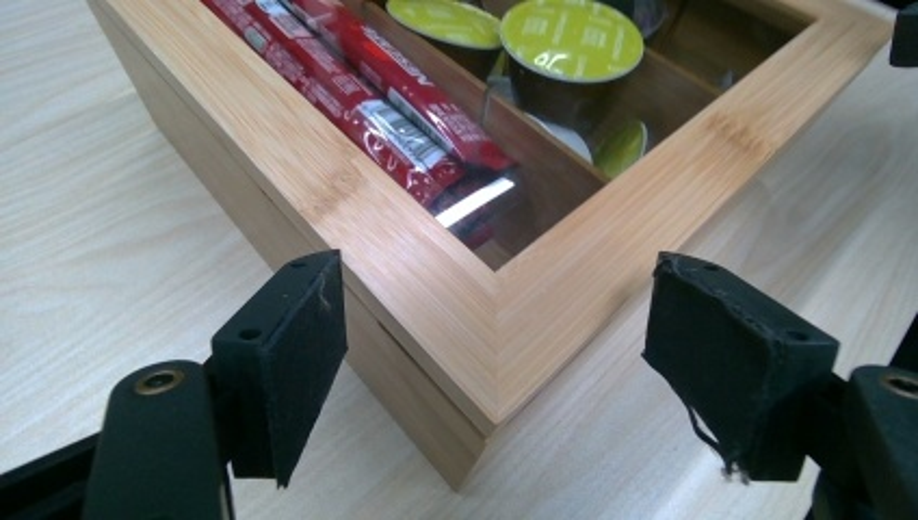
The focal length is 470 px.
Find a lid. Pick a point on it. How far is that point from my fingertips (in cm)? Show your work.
Where the fingertips would meet: at (499, 291), depth ≈ 11.4 cm
Lid: at (572, 37), depth ≈ 17.0 cm
Forward = object depth − fingertip depth = 17.0 − 11.4 = 5.6 cm
Right of the fingertips ≈ 3.2 cm
Down from the fingertips ≈ -8.8 cm
Distance = √(forward² + right² + down²) = √(5.6² + 3.2² + (-8.8)²) = 10.9 cm
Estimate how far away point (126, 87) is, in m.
0.255
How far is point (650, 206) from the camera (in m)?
0.119
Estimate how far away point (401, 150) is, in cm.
15.4
